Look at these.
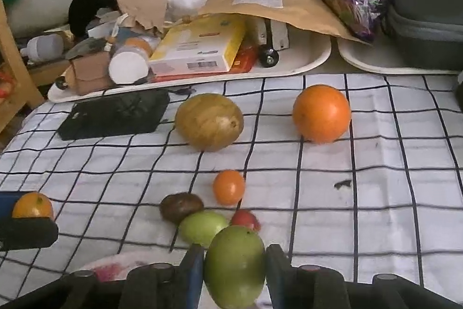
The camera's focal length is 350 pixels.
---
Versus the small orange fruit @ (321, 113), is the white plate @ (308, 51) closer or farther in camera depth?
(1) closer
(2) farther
2
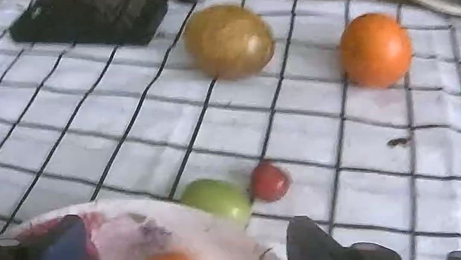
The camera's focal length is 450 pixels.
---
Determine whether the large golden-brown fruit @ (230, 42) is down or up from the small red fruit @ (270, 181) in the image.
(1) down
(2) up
2
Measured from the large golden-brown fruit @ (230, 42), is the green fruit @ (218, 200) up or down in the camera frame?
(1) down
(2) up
1
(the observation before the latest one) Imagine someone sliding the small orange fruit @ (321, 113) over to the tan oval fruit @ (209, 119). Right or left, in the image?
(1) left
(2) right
1
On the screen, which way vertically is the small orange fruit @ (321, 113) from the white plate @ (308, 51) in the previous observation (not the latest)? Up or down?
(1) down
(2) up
1
